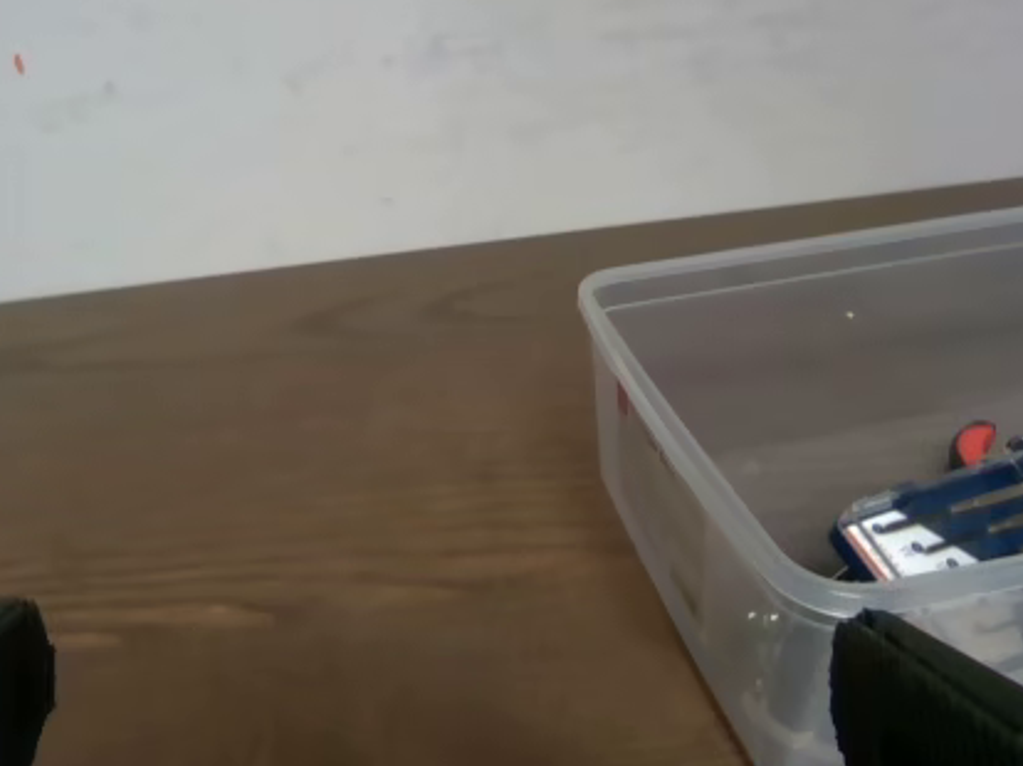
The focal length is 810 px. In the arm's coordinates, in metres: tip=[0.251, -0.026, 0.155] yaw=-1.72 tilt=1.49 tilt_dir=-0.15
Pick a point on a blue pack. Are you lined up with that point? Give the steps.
Blue pack: at (1006, 510)
Going straight down, the gripper lands: below the picture
Gap right in the picture ≈ 0.192 m
Gap up in the picture ≈ 0.152 m
Picture right, in the arm's axes = (cos(yaw), sin(yaw)) = (cos(-1.72), sin(-1.72)) = (-0.149, -0.989)
Picture up, in the arm's axes = (-sin(yaw), cos(yaw)) = (0.989, -0.149)
Move = gap right × picture right + gap up × picture up = 0.192 × (-0.149, -0.989) + 0.152 × (0.989, -0.149) = (0.122, -0.213) m
Goal = tip + move = (0.251, -0.026) + (0.122, -0.213) = (0.373, -0.239) m
Distance to move = √(0.122² + (-0.213)²) = 0.245 m
Lined up (within 0.02 m)? 0.245 ≥ 0.02, so no
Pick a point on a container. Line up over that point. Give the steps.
Container: at (710, 490)
Going straight down, the gripper lands: below the picture
Gap right in the picture ≈ 0.068 m
Gap up in the picture ≈ 0.104 m
Picture right, in the arm's axes = (cos(yaw), sin(yaw)) = (cos(-1.72), sin(-1.72)) = (-0.149, -0.989)
Picture up, in the arm's axes = (-sin(yaw), cos(yaw)) = (0.989, -0.149)
Move = gap right × picture right + gap up × picture up = 0.068 × (-0.149, -0.989) + 0.104 × (0.989, -0.149) = (0.093, -0.083) m
Goal = tip + move = (0.251, -0.026) + (0.093, -0.083) = (0.344, -0.109) m
Distance to move = √(0.093² + (-0.083)²) = 0.125 m
Lined up before the move (within 0.02 m)? 0.125 ≥ 0.02, so no
